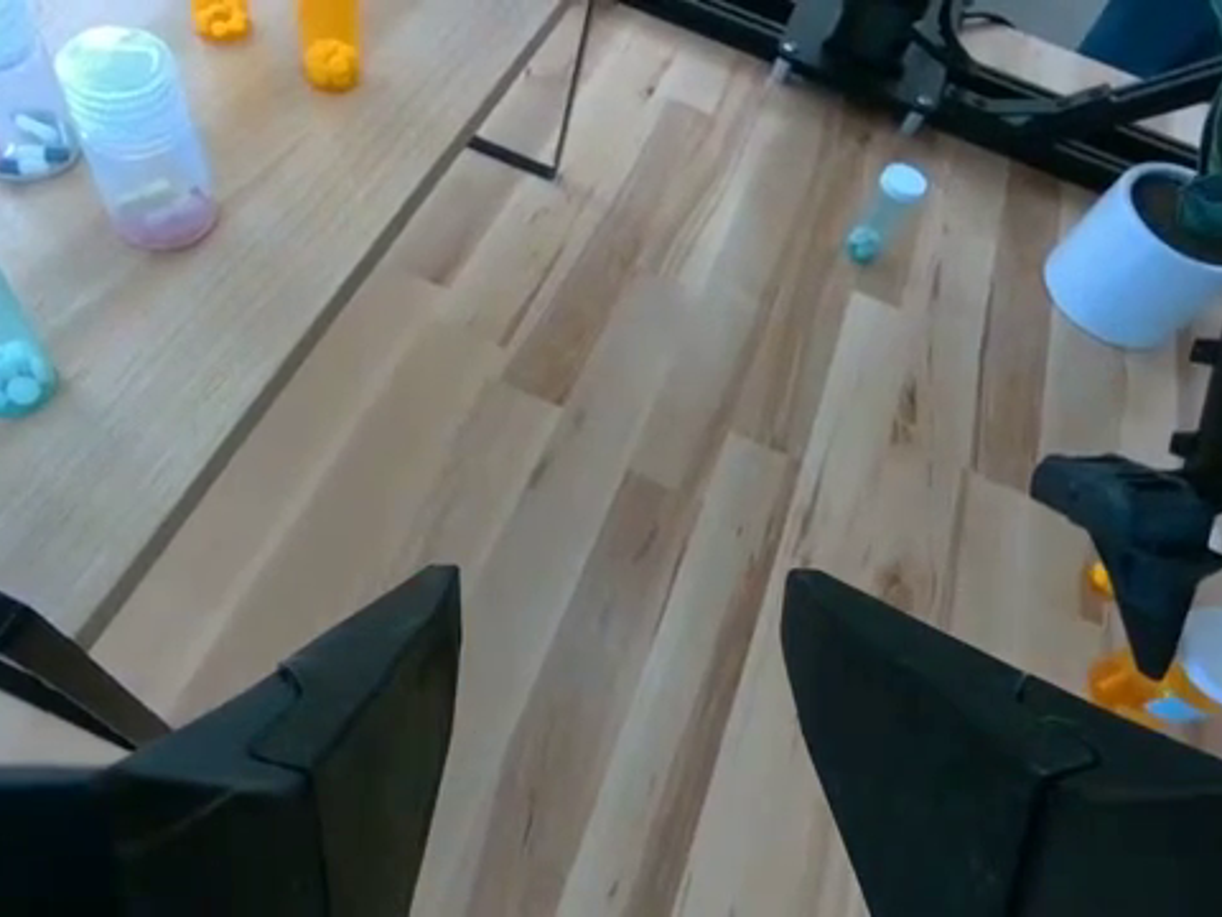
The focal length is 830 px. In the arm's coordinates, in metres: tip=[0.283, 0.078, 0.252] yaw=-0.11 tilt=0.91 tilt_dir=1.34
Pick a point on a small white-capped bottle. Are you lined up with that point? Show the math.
Small white-capped bottle: at (113, 62)
Spot straight below the gripper: (490, 855)
Offset right in the image ≈ -0.132 m
Offset up in the image ≈ 0.179 m
Image right, in the arm's axes = (cos(yaw), sin(yaw)) = (cos(-0.11), sin(-0.11)) = (0.994, -0.110)
Image up, in the arm's axes = (-sin(yaw), cos(yaw)) = (0.110, 0.994)
Move = offset right · image right + offset up · image up = -0.132 · (0.994, -0.110) + 0.179 · (0.110, 0.994) = (-0.112, 0.192) m
Goal = tip + move = (0.283, 0.078) + (-0.112, 0.192) = (0.171, 0.270) m
Distance to move = √((-0.112)² + 0.192²) = 0.222 m
Lined up (within 0.02 m)? 0.222 ≥ 0.02, so no
